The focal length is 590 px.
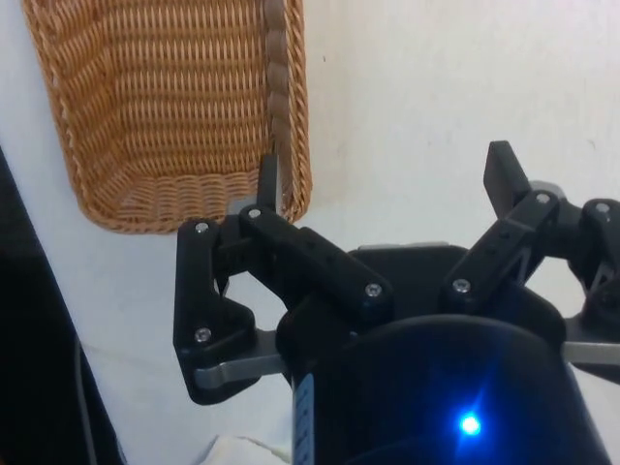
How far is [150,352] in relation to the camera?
2.258ft

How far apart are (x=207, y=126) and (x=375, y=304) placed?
0.401m

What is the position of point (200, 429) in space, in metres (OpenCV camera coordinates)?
(-0.148, 0.247, 0.783)

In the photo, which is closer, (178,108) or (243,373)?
(243,373)

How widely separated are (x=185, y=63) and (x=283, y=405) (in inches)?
18.08

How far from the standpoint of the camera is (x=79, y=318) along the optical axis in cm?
65.1

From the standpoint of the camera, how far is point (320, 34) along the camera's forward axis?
0.470 m

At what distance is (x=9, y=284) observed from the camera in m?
1.407

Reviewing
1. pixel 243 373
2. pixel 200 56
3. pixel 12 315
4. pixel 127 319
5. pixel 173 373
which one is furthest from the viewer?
pixel 12 315

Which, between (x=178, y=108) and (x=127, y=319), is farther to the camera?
(x=127, y=319)

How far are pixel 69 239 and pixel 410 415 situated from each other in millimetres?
547

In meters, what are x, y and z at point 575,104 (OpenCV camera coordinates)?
(0.228, -0.120, 0.513)

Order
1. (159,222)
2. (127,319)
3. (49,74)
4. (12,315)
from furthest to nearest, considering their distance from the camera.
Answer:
1. (12,315)
2. (127,319)
3. (159,222)
4. (49,74)

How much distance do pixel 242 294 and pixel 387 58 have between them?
29.0 cm

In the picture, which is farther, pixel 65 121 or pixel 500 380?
pixel 65 121

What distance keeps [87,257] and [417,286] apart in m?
0.520

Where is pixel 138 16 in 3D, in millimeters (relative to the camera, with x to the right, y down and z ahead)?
(-131, -170, 447)

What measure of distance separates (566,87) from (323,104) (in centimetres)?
20.6

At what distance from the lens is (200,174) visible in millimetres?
529

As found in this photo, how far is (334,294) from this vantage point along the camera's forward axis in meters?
0.140

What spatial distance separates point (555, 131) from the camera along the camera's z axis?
528 mm

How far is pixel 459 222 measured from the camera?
58.7 cm

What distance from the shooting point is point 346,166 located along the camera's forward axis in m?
0.544
